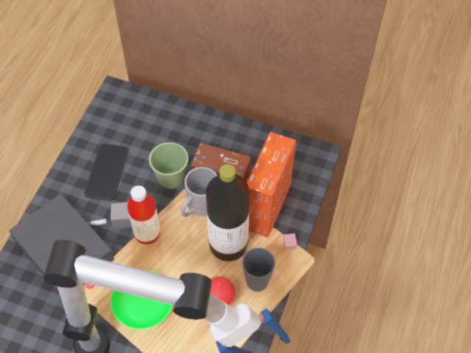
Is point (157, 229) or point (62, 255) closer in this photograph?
point (62, 255)

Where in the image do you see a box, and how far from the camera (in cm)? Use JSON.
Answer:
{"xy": [270, 182], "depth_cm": 150.5}

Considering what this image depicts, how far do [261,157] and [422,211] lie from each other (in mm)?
1220

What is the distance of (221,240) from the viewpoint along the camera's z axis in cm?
153.4

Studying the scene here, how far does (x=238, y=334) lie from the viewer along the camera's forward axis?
4.125ft

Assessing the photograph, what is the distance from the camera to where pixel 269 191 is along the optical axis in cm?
149.3

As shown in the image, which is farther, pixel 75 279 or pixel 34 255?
pixel 34 255

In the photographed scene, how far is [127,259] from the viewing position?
5.322 feet

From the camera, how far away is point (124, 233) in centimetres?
165.6

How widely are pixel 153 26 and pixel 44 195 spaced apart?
0.511 m

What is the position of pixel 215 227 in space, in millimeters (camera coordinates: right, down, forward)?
(-42, 106, 1499)

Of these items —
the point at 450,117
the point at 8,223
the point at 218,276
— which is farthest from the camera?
the point at 450,117

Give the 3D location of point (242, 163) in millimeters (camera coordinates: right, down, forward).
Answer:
(16, -30, 1667)

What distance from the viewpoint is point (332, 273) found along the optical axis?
2454mm

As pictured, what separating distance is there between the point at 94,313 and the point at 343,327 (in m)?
1.171

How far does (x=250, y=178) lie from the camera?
151.0 centimetres

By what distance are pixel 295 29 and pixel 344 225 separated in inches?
41.29

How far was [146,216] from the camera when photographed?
1.535 meters
